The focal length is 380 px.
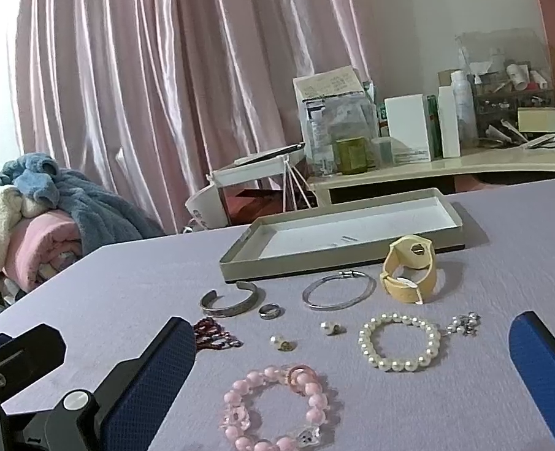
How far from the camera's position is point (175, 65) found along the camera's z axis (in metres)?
1.236

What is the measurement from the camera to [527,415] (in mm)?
163

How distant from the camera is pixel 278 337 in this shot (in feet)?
1.025

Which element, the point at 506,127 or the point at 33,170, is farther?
the point at 33,170

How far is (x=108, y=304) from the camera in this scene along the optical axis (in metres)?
0.502

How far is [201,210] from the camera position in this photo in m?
0.952

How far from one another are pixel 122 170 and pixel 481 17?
152.7cm

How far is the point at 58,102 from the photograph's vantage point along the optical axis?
55.95 inches

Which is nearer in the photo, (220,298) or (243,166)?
(220,298)

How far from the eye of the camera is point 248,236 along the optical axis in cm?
58.1

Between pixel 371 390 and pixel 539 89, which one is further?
pixel 539 89

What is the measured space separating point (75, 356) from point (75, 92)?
4.776ft

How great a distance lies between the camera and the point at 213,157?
135.1cm

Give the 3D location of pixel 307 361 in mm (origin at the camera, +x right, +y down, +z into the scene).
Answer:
(21, 107, 284)

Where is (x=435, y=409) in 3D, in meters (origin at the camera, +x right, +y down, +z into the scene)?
(0.092, 0.115, 0.198)

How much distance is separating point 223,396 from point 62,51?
170.0cm

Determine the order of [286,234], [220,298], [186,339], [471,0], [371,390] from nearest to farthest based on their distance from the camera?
[186,339]
[371,390]
[220,298]
[286,234]
[471,0]

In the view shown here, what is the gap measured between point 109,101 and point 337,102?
0.993m

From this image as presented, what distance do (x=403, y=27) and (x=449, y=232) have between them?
1.065 metres

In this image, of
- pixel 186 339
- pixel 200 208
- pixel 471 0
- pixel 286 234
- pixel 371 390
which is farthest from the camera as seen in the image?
pixel 471 0

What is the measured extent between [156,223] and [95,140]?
17.89 inches

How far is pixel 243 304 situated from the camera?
39.2 cm

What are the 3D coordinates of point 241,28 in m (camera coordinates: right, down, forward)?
(-0.149, -0.676, 1.191)
